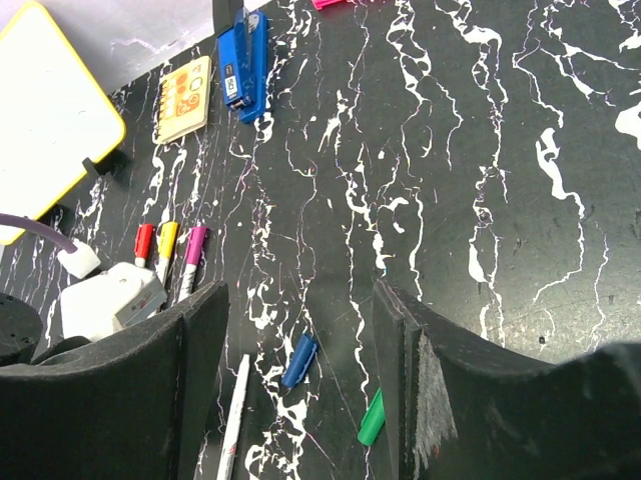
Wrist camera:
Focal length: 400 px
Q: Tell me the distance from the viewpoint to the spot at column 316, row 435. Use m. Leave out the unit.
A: 0.289
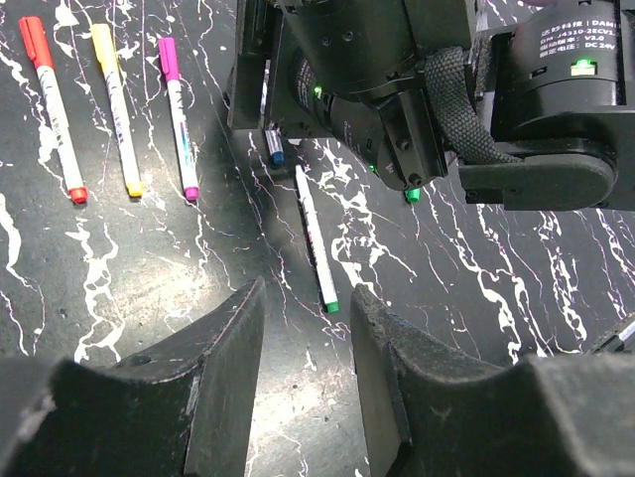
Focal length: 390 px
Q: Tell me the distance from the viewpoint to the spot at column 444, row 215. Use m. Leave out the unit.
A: 0.404
